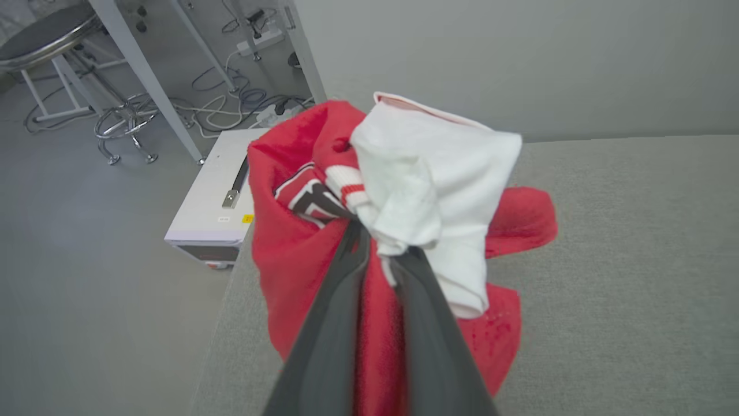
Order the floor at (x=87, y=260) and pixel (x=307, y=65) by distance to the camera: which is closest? Pixel (x=307, y=65)
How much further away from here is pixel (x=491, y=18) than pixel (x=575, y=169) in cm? 10.7 centimetres
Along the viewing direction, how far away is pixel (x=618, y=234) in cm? 24.8 centimetres
